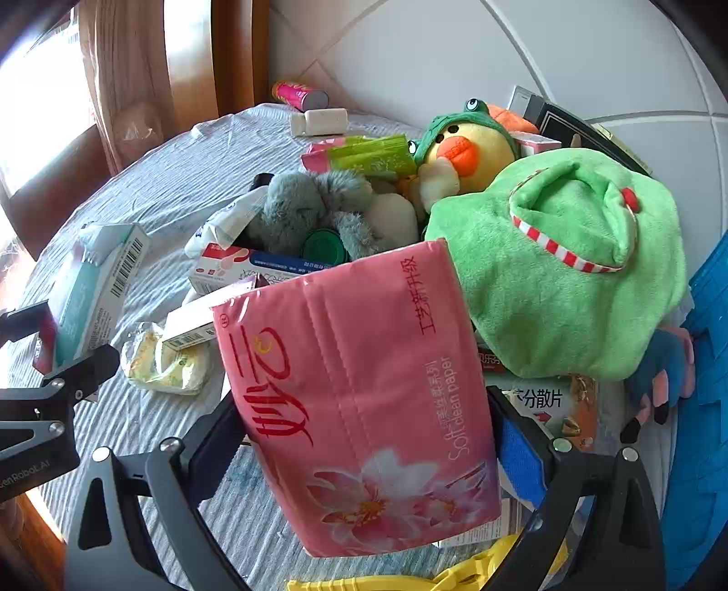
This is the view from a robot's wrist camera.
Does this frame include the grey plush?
yep
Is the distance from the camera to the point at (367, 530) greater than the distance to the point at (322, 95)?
nope
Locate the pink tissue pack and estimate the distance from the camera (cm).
(360, 387), 8.5 cm
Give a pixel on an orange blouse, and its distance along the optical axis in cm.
not in this picture
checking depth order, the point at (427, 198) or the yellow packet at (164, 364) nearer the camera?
yellow packet at (164, 364)
